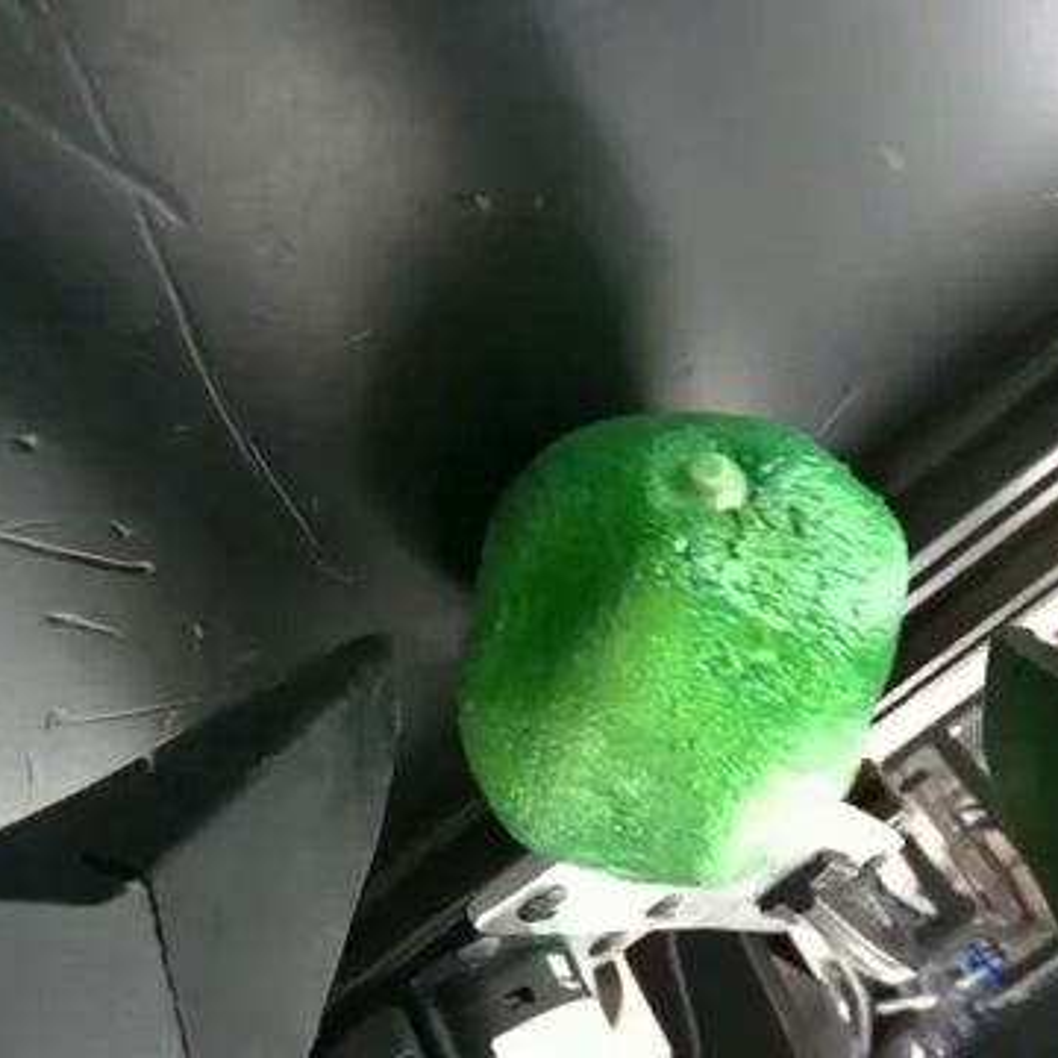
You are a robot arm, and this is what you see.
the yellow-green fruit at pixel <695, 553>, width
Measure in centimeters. 4.7cm.
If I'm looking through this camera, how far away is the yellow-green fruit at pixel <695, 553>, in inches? 3.9in.
